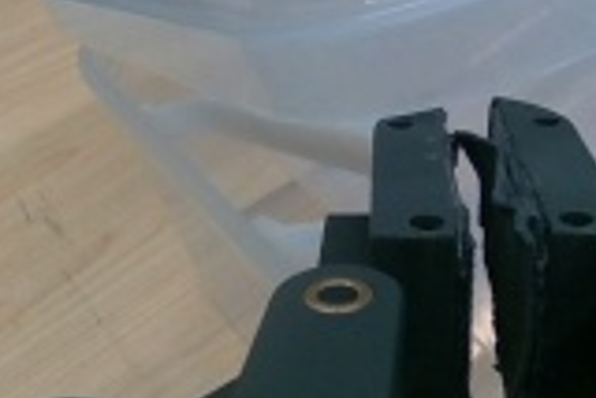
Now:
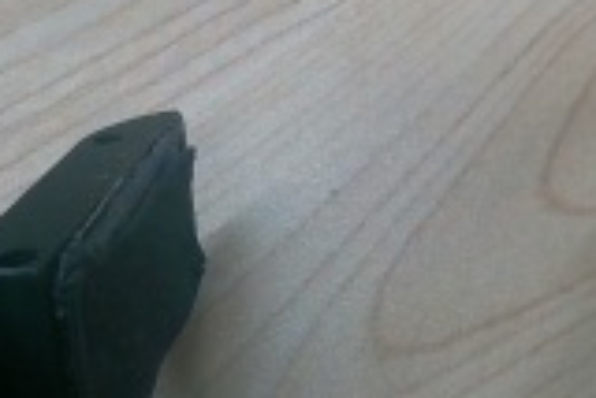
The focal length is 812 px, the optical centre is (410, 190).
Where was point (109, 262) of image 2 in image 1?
on the gripper
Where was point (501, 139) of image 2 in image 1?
out of view
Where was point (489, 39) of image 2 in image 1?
out of view
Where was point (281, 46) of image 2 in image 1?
out of view
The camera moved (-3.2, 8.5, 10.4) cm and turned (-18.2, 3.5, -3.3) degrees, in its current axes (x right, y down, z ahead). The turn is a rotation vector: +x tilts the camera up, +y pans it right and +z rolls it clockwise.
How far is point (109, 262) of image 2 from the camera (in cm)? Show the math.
In image 1: it moves with the camera, so can't triangulate
Depth ≈ 7.2 cm
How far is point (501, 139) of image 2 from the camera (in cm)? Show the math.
In image 1: out of view, so can't triangulate
Depth ≈ 11.6 cm
